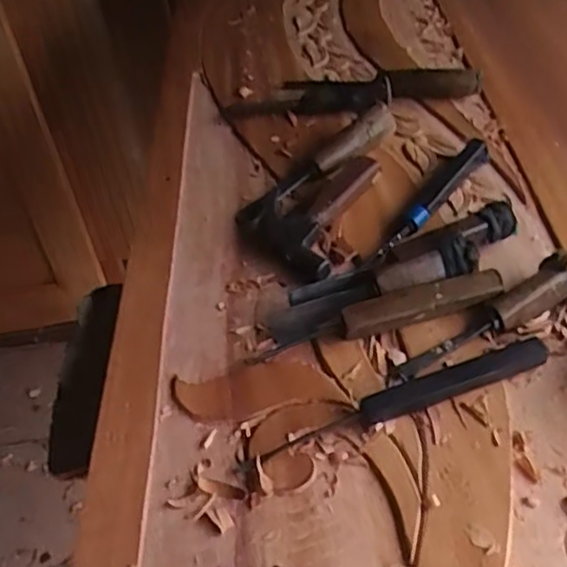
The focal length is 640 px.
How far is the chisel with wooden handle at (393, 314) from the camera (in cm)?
53.4
